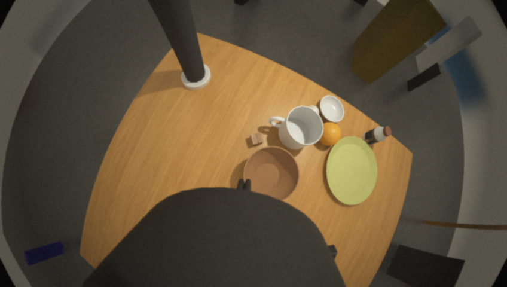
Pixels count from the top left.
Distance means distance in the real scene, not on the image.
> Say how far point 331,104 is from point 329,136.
0.147 meters
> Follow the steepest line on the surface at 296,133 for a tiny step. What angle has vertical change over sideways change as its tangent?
0°
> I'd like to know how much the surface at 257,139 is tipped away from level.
1°
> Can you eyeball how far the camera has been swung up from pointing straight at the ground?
13°
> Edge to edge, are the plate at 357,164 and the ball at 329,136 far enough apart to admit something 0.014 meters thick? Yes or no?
no
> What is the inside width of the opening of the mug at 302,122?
0.095 meters
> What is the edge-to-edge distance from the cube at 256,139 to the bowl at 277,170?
0.027 meters
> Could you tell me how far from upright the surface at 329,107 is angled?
88°
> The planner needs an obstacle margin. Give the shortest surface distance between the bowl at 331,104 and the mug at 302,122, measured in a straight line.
0.056 meters
